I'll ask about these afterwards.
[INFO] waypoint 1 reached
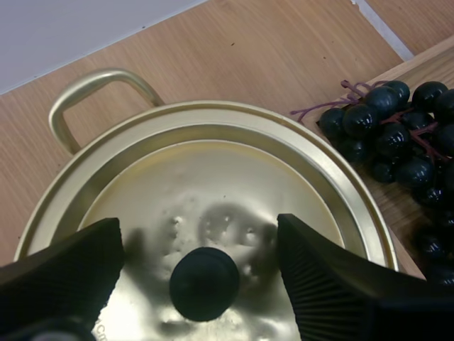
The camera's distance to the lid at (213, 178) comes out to 0.137 m.
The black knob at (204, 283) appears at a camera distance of 0.096 m.
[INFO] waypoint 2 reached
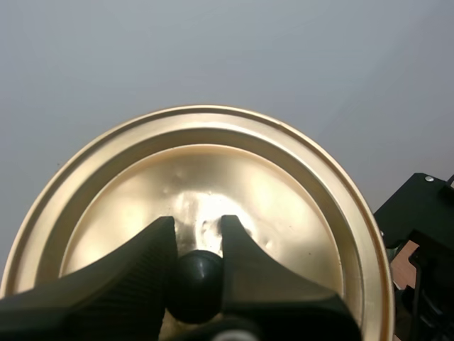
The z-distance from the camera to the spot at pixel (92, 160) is 0.139 m.
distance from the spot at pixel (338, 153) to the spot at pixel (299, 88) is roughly 0.139 m
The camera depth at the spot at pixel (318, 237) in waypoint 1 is 0.094 m.
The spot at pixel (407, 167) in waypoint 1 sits 0.164 m from the camera.
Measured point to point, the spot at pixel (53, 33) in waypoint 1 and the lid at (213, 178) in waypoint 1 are 0.219 m apart.
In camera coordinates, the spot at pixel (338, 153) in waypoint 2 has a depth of 0.435 m.
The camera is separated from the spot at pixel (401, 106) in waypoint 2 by 0.419 m.
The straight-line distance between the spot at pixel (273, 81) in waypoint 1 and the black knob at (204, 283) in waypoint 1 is 0.186 m.
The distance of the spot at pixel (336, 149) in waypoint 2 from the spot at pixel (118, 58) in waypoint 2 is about 0.325 m.
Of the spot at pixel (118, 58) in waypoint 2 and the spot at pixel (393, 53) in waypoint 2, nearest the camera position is the spot at pixel (118, 58) in waypoint 2.
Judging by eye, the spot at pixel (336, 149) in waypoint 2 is 0.428 m from the camera.
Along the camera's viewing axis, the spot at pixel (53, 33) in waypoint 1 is 0.240 m out.
